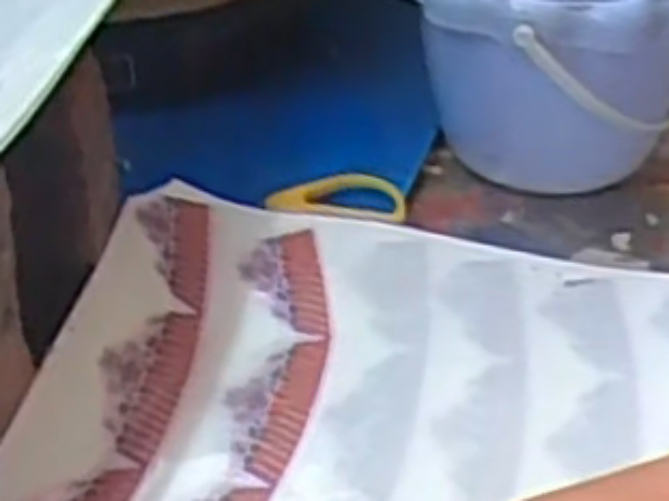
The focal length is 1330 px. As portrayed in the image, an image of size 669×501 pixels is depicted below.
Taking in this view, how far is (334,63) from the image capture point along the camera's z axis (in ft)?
2.313

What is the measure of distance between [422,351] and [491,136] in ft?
0.427

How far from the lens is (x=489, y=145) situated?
2.068 ft

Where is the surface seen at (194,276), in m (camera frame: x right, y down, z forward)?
(-0.058, 0.011, 0.565)

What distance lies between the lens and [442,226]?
2.003ft

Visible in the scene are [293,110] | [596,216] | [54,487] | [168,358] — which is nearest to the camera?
[54,487]

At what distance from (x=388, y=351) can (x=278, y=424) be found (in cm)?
5.9

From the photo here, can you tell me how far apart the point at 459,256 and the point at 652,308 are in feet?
0.287

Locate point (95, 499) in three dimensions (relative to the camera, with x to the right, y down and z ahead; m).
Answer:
(-0.084, 0.088, 0.482)

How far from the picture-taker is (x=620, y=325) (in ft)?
1.833

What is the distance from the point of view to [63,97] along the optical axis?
1.626 ft

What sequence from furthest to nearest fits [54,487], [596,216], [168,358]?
[596,216] > [168,358] > [54,487]

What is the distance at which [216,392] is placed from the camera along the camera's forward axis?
1.724 feet

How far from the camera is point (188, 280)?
0.562m

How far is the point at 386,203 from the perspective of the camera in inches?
23.88

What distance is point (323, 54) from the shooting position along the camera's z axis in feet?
2.306

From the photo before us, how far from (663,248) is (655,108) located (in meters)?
0.065

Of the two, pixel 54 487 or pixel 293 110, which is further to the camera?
pixel 293 110

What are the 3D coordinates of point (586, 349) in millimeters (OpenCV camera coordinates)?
(104, 41, 547)

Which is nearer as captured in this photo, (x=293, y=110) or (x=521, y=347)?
(x=521, y=347)

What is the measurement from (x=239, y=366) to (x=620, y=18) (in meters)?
0.213

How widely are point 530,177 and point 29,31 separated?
26.0cm
